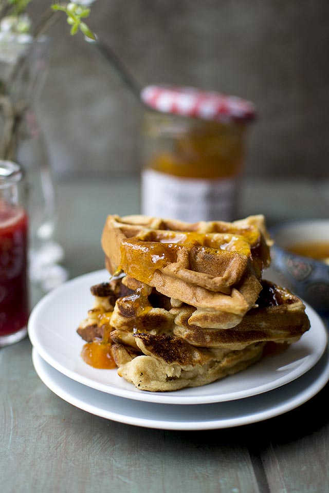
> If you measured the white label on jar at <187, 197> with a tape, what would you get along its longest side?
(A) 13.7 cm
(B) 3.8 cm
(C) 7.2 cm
(C)
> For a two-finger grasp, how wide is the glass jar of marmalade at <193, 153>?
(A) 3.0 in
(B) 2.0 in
(A)
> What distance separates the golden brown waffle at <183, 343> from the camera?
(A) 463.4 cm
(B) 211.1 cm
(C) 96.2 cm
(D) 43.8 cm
(D)
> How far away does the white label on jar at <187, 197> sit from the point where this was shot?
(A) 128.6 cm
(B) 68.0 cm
(B)
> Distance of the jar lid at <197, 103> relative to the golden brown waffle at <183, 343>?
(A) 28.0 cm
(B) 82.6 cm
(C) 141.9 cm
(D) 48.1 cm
(A)
